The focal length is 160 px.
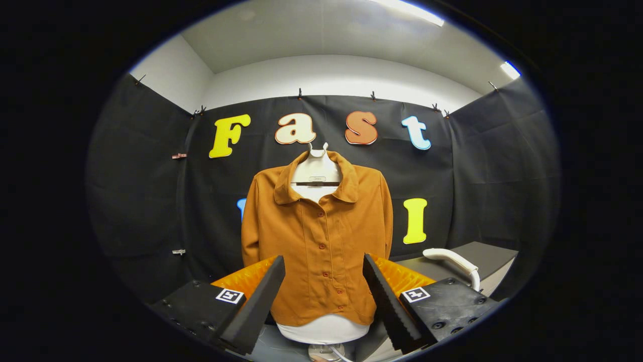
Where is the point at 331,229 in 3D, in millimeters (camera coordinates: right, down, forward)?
(18, 120, 410)

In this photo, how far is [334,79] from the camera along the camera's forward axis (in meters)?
0.99

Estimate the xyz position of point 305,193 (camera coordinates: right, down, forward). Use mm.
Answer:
(-50, 18, 437)

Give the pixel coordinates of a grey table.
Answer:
(490, 254)

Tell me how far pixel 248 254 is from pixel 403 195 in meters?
0.88

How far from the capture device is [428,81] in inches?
42.04

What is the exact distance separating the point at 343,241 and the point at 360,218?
81 millimetres

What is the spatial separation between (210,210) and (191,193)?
0.20 meters

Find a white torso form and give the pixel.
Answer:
(324,330)

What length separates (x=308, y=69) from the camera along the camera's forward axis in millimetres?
994

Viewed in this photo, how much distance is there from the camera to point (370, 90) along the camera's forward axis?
993 millimetres

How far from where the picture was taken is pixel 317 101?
35.85 inches

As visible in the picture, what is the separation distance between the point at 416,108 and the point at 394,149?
517 mm

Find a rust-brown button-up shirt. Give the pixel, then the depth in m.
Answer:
(321, 236), 0.404 m

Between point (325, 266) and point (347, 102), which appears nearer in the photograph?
point (325, 266)

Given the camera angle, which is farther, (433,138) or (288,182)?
(433,138)

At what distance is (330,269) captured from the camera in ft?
1.25

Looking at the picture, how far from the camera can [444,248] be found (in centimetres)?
90.2

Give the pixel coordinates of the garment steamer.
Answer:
(457, 260)

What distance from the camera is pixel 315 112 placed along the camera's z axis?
91.0 cm

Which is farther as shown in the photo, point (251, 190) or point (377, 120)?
point (377, 120)
